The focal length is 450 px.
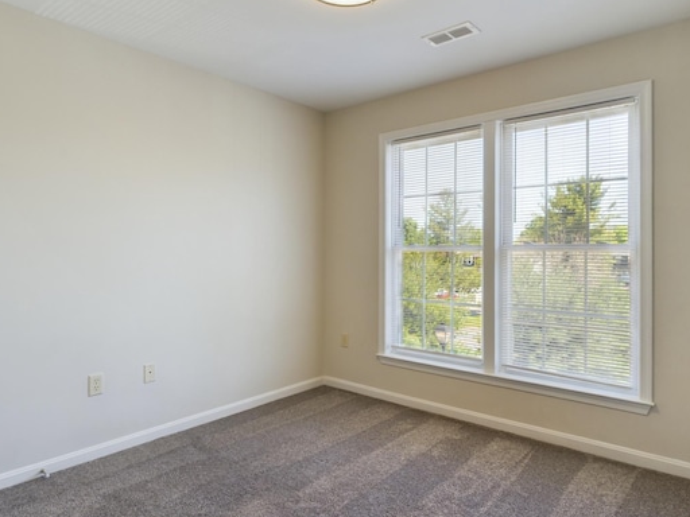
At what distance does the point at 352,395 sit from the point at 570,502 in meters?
2.00

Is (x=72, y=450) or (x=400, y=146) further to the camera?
(x=400, y=146)

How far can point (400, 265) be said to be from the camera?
375 cm

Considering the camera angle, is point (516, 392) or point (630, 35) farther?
point (516, 392)

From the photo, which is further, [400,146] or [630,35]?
[400,146]

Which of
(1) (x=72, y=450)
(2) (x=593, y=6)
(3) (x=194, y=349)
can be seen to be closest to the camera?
(2) (x=593, y=6)

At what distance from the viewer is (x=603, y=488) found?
2299 millimetres

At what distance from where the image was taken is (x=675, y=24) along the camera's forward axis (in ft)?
7.76

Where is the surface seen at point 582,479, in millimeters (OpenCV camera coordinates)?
(1271, 1181, 2386)

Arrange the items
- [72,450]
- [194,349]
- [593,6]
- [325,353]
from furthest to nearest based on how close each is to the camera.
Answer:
1. [325,353]
2. [194,349]
3. [72,450]
4. [593,6]

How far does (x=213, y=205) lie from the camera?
3.35m

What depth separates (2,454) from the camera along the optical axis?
245cm

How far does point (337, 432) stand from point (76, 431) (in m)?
1.55

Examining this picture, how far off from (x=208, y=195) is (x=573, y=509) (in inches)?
114

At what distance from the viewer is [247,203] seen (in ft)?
11.7

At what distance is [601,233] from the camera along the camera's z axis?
268 centimetres

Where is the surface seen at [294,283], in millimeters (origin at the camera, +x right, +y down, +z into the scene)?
(-430, 214, 3971)

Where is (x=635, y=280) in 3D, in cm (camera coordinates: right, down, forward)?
(170, 13, 256)

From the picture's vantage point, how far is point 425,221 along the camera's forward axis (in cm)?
358

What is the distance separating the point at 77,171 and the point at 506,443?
306 centimetres

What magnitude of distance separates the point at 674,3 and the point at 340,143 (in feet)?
8.41

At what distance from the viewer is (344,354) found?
13.4 feet

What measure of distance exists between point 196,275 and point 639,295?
2832 mm
